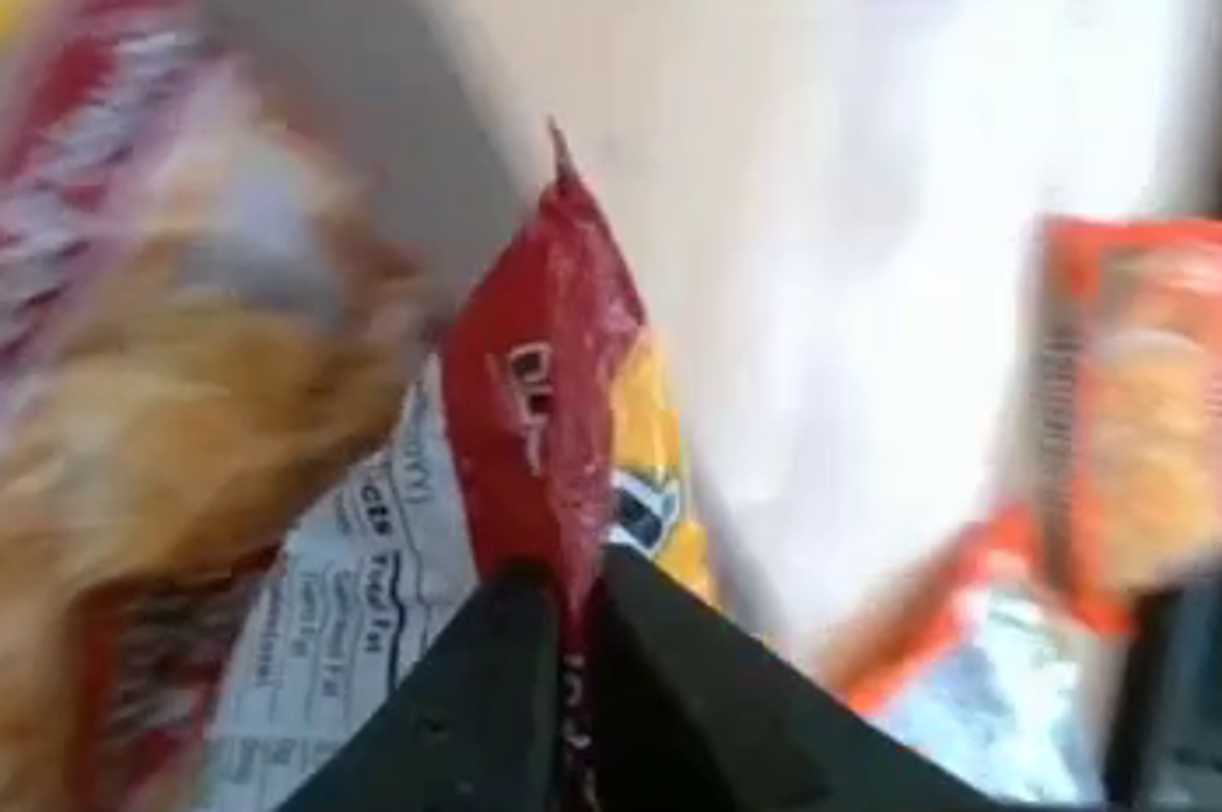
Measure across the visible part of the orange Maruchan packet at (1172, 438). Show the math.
Physical span ≈ 12.0 cm
Edges: (1172, 222), (1172, 579)
Span in pixels = 579 − 222 = 357 px
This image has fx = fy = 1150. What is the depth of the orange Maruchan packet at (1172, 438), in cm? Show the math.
Depth = focal length × physical span ÷ span in pixels = 1150 × 12.0 ÷ 357 = 38.7 cm
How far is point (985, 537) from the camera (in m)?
0.36
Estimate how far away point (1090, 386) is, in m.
0.38
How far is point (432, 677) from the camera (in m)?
0.08
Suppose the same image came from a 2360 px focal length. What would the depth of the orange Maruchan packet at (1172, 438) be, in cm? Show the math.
Depth = focal length × physical span ÷ span in pixels = 2360 × 12.0 ÷ 357 = 79.3 cm
